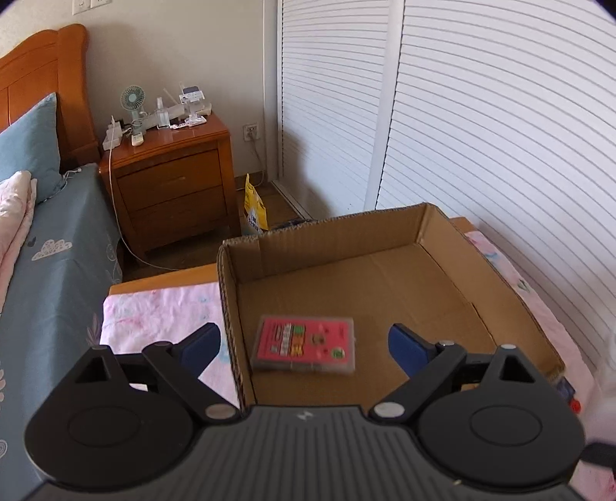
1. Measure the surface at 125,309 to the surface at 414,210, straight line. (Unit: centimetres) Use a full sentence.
A string stretched from the surface at 125,309 to the surface at 414,210 would measure 36.4 cm.
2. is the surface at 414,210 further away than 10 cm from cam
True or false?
true
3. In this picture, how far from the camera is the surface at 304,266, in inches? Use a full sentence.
From the viewpoint of this photo, the surface at 304,266 is 12.8 in away.
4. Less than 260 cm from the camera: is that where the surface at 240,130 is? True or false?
true
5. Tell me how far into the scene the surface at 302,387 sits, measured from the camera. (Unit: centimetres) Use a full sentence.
The estimated depth of the surface at 302,387 from the camera is 22.3 cm.
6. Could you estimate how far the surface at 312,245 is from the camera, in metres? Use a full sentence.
The surface at 312,245 is at a depth of 0.309 m.
